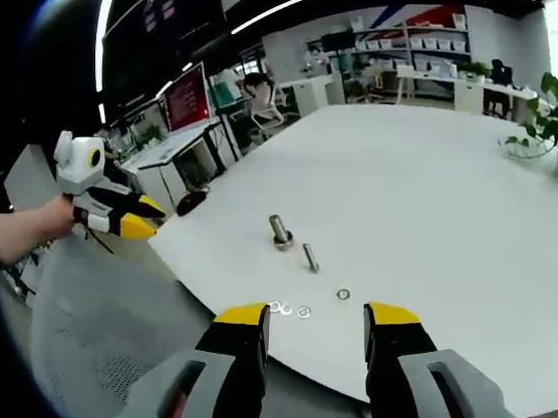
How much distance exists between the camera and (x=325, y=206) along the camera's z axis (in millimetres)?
434

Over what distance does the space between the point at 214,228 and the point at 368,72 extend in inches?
193.83

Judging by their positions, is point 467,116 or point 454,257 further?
point 467,116

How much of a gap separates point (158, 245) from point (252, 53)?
6361mm

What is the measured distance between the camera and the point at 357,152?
58.2 cm

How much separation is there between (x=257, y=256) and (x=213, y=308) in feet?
0.42

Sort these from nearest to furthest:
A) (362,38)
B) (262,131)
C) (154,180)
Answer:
(154,180)
(262,131)
(362,38)

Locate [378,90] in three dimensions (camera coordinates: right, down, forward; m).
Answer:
(2.153, -2.714, 3.880)

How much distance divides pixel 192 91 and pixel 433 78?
2788 millimetres

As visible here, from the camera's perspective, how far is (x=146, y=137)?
2.74 metres

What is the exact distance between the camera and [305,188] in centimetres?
51.0

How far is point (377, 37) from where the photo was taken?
343.3 centimetres

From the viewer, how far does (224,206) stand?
0.57 meters

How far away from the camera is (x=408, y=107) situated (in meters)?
0.84

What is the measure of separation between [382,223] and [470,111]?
2.81m

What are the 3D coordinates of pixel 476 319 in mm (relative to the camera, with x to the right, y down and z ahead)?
(247, 145, 155)

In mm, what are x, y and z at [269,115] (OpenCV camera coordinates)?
(-143, -1148, 2455)

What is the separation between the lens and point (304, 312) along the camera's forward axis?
0.888 ft

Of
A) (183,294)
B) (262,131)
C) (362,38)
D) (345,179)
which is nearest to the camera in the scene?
(183,294)

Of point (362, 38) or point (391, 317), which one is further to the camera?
point (362, 38)

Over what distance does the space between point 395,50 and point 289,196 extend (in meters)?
5.30

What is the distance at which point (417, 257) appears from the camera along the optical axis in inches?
10.60

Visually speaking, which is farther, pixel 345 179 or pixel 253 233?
pixel 345 179
